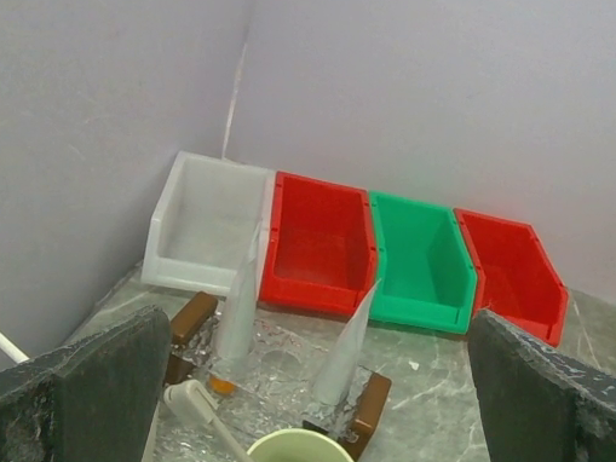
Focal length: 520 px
the point at column 326, row 91 distance from lens = 73.7 cm
the point at column 231, row 252 camera distance = 64.3 cm
the point at column 84, row 321 z-depth = 53.4 cm
closer: the point at column 508, row 121 or the point at column 39, row 165 = The point at column 39, row 165
